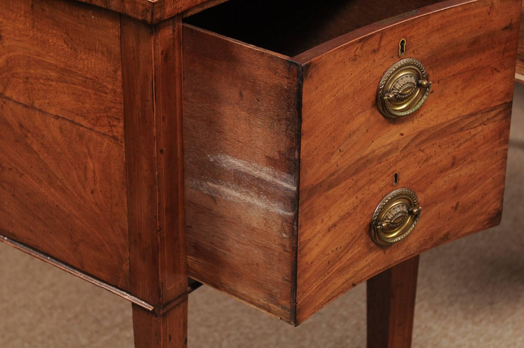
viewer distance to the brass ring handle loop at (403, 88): 1.48 m
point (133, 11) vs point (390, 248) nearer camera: Point (133, 11)
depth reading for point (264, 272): 1.48 m
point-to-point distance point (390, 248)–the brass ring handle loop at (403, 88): 0.22 m
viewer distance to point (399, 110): 1.49 m
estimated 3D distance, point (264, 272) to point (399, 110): 0.24 m
